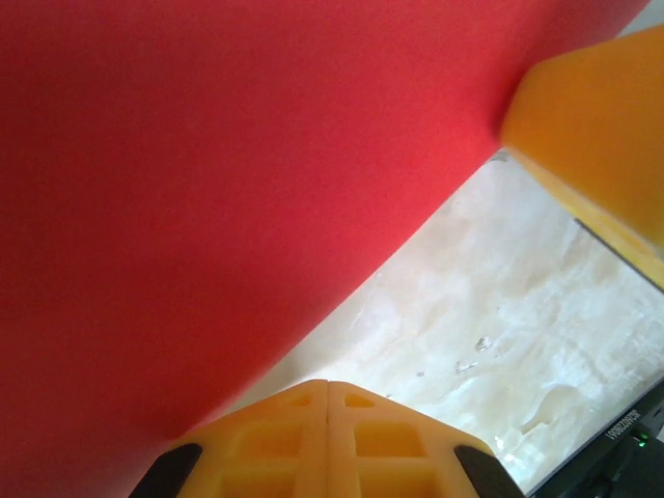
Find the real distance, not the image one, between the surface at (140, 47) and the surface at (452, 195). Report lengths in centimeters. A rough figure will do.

The surface at (452, 195) lies at a distance from the surface at (140, 47) of about 8 centimeters.

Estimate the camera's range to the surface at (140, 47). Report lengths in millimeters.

The camera is separated from the surface at (140, 47) by 54 millimeters.

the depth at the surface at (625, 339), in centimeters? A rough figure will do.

Relative to the camera, the surface at (625, 339) sits at a depth of 24 centimeters.

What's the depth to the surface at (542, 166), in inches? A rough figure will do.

In camera coordinates, the surface at (542, 166) has a depth of 3 inches.

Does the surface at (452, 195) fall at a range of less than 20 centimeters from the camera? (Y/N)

Y

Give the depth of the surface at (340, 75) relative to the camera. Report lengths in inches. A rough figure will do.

The surface at (340, 75) appears at a camera distance of 3 inches.

